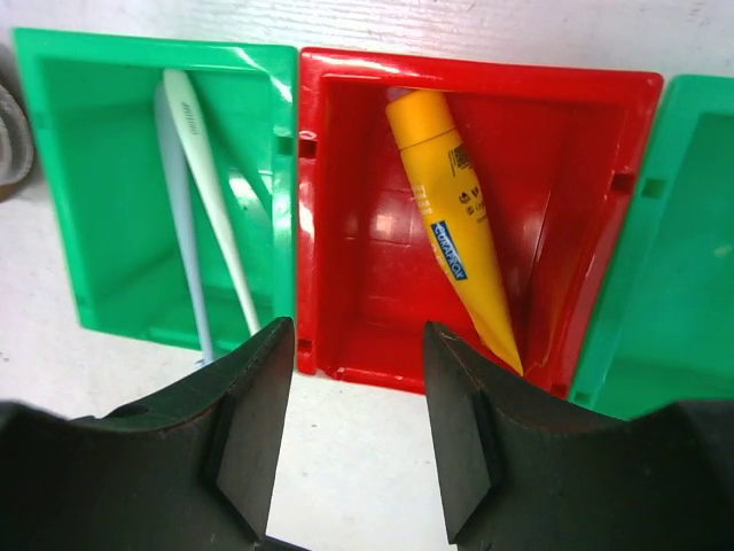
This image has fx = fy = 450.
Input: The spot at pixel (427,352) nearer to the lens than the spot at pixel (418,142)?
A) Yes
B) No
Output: A
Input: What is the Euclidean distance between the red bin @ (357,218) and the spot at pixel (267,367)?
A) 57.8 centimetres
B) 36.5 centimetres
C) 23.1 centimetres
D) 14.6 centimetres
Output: D
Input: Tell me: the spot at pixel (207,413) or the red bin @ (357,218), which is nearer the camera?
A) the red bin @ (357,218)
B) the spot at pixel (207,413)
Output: B
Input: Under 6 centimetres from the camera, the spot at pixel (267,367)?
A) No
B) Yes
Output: A
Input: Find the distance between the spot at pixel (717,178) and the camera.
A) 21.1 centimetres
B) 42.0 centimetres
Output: A
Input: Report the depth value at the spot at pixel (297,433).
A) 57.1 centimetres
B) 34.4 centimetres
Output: B
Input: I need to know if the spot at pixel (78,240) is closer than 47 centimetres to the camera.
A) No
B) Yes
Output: B
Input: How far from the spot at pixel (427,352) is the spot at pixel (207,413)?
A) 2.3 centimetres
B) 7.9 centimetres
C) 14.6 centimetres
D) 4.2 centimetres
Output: B
